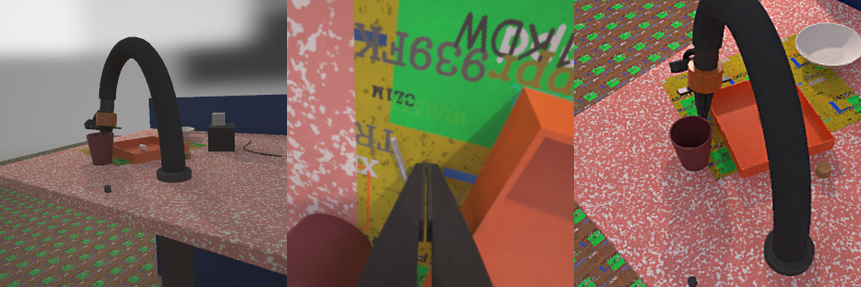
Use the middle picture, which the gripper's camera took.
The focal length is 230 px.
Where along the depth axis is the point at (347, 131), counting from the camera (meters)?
It's about 0.115 m away.

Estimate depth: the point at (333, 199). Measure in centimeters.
Its depth is about 14.8 cm.

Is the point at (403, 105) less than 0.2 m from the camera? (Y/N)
Y

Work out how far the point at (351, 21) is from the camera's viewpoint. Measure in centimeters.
The camera is 8.7 cm from the point at (351, 21).

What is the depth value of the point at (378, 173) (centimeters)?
12.7 cm from the camera.

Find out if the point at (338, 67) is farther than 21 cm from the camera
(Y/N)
N

